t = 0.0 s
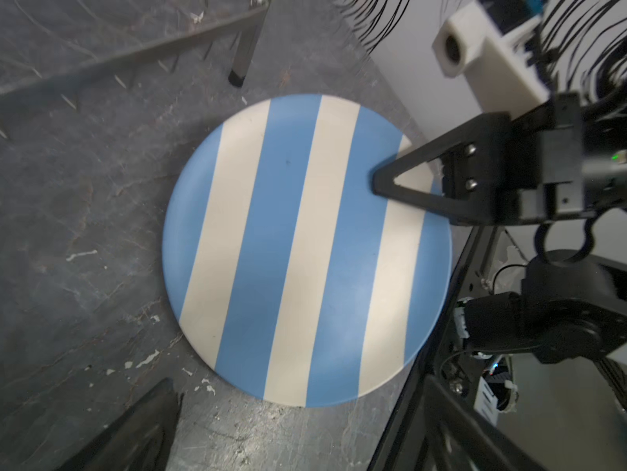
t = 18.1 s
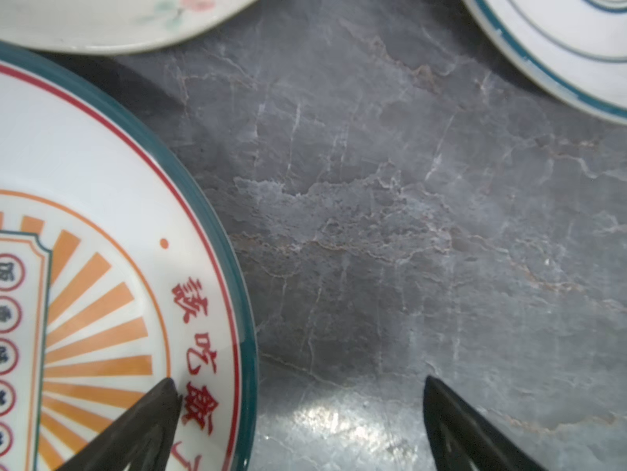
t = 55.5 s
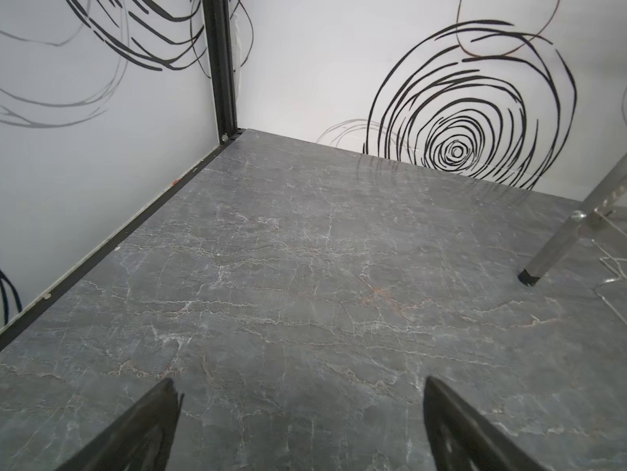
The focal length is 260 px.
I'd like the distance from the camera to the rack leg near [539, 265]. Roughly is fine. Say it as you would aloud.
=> Eleven inches.
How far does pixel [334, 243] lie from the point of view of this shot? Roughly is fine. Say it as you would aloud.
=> Twelve inches.
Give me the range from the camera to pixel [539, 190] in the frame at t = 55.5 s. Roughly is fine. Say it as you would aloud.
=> Nineteen inches.
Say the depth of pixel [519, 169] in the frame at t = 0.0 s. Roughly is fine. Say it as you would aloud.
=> Six inches.
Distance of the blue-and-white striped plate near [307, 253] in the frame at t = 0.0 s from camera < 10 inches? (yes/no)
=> Yes.
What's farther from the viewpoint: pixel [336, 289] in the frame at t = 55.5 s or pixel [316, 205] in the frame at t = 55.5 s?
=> Pixel [316, 205] in the frame at t = 55.5 s.
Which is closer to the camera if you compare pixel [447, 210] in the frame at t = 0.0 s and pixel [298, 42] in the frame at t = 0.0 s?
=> Pixel [447, 210] in the frame at t = 0.0 s.
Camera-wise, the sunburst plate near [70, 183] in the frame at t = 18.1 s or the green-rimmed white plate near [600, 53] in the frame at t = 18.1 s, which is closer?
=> The sunburst plate.
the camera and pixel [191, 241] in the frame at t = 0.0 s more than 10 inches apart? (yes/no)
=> No.
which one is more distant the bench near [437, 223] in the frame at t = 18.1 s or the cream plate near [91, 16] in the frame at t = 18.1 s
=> The bench.
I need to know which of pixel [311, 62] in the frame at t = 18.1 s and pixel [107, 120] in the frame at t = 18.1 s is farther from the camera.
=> Pixel [311, 62] in the frame at t = 18.1 s.
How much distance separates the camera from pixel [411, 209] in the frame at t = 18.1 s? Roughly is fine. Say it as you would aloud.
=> Five inches.
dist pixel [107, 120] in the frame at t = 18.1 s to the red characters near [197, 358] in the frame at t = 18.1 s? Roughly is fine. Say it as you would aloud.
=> Three inches.
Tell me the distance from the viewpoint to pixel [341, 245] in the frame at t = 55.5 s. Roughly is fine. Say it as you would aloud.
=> Twelve inches.
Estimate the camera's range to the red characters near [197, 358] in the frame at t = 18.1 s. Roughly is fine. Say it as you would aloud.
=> Four inches.
